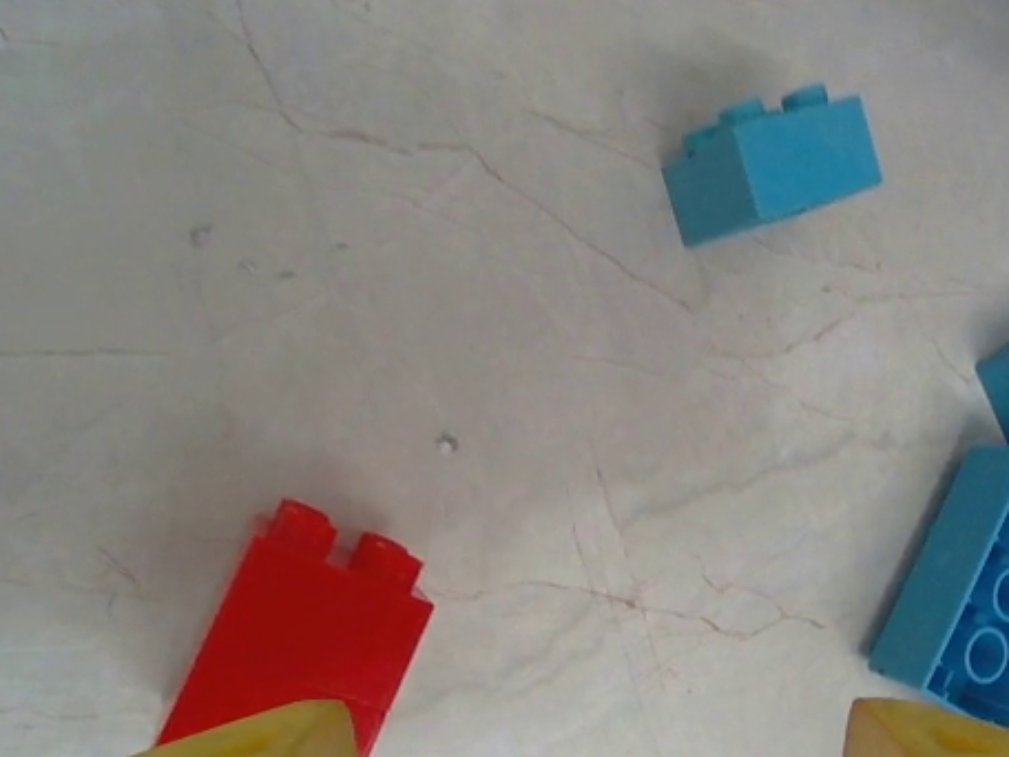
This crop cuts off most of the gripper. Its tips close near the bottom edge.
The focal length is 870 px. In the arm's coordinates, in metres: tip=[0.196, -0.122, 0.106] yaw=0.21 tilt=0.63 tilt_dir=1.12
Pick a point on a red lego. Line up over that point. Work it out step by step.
Red lego: at (306, 627)
Going straight down, the gripper lands at: (415, 607)
Error right in the picture ≈ -0.024 m
Error up in the picture ≈ 0.004 m
Picture right, in the arm's axes = (cos(yaw), sin(yaw)) = (cos(0.21), sin(0.21)) = (0.978, 0.208)
Picture up, in the arm's axes = (-sin(yaw), cos(yaw)) = (-0.208, 0.978)
Move = error right * picture right + error up * picture up = -0.024 * (0.978, 0.208) + 0.004 * (-0.208, 0.978) = (-0.024, -0.001) m
Goal = tip + move = (0.196, -0.122) + (-0.024, -0.001) = (0.172, -0.123) m
Distance to move = sqrt((-0.024)^2 + (-0.001)^2) = 0.024 m
Lined up before moving (within 0.02 m)? 0.024 >= 0.02, so no
